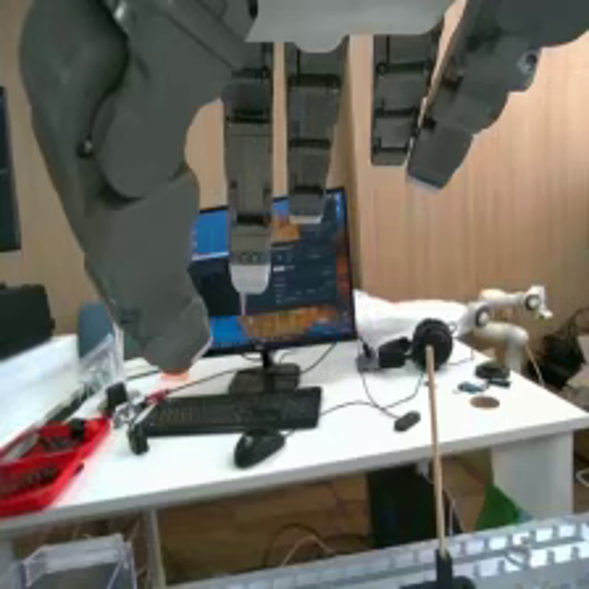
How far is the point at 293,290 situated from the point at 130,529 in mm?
1306

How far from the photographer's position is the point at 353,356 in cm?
115.7

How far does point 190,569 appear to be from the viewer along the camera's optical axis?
1564 millimetres

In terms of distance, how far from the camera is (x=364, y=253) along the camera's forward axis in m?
2.51

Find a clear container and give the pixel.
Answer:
[74, 569]

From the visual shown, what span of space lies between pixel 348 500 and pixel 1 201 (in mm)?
1688

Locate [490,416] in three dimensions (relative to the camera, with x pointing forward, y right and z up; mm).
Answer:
(727, 390, -190)

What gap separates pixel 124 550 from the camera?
1.078 feet

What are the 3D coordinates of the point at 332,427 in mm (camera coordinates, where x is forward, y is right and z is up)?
(774, 73, -217)

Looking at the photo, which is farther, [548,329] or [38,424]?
[548,329]

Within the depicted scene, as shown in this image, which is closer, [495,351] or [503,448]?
[503,448]

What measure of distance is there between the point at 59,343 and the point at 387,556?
1181mm

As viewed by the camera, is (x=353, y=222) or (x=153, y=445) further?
(x=353, y=222)

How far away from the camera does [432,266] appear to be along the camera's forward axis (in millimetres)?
2586

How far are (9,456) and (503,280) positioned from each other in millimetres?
2883

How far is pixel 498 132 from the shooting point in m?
2.56

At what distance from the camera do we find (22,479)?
70.4 cm

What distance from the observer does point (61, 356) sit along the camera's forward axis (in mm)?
1165
